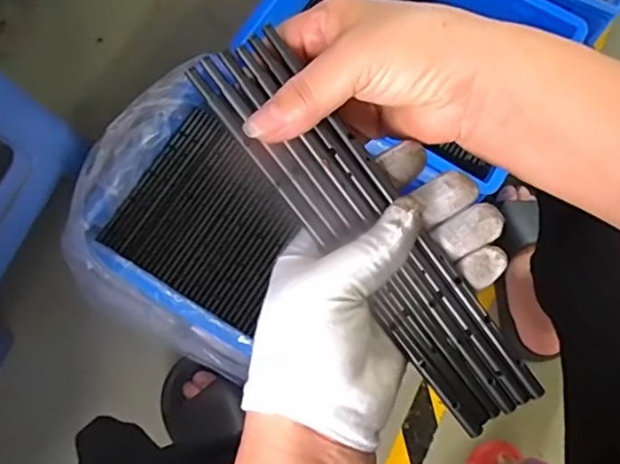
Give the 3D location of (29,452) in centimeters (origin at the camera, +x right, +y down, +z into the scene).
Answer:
(-36.9, 29.2, 76.9)

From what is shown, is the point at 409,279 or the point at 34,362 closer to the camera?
the point at 409,279

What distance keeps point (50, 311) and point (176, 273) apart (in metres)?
0.202

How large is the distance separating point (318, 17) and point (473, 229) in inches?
4.94

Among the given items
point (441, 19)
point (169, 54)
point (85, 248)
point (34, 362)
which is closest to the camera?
point (441, 19)

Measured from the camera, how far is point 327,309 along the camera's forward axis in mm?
237

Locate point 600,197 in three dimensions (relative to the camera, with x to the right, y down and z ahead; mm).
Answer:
(143, -17, 273)

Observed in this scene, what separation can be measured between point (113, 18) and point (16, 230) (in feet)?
1.347

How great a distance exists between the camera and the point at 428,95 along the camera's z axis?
9.94 inches

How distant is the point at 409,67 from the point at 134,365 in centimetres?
70.3

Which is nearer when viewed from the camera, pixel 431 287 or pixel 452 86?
pixel 452 86

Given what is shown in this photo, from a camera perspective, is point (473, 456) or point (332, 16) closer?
point (332, 16)

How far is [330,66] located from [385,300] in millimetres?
113

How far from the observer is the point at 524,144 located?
0.265 meters

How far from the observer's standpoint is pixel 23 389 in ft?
2.544

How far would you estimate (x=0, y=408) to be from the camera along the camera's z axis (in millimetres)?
758

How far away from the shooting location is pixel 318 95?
0.249 m

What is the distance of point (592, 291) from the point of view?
0.426 metres

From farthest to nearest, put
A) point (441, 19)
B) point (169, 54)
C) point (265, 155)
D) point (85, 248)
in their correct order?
1. point (169, 54)
2. point (85, 248)
3. point (265, 155)
4. point (441, 19)

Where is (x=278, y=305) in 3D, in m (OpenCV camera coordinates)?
(-0.014, 0.032, 0.251)

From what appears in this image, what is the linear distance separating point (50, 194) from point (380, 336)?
565 millimetres

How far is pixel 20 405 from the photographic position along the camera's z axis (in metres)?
0.772

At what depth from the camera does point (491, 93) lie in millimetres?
254
